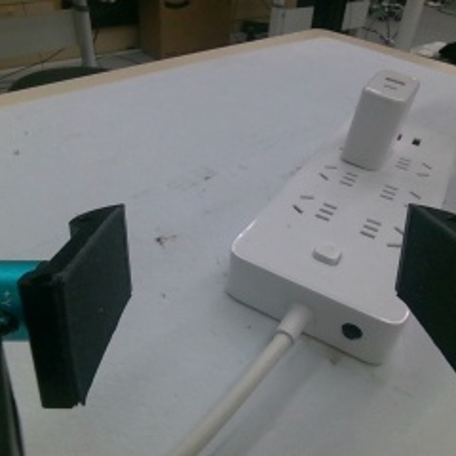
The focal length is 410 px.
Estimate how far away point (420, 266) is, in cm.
10.0
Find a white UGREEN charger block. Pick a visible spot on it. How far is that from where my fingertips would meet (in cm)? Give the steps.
Where the fingertips would meet: pixel (263, 255), depth: about 11.4 cm
White UGREEN charger block: pixel (392, 90), depth: about 24.7 cm
Forward = object depth - fingertip depth = 24.7 - 11.4 = 13.3 cm
Right of the fingertips: about 8.9 cm
Down from the fingertips: about -9.1 cm
Straight-line distance = sqrt(forward^2 + right^2 + down^2) = sqrt(13.3^2 + 8.9^2 + (-9.1)^2) = 18.4 cm
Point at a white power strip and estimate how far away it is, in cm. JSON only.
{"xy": [316, 251], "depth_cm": 20.0}
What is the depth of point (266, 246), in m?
0.204
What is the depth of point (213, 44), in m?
2.564
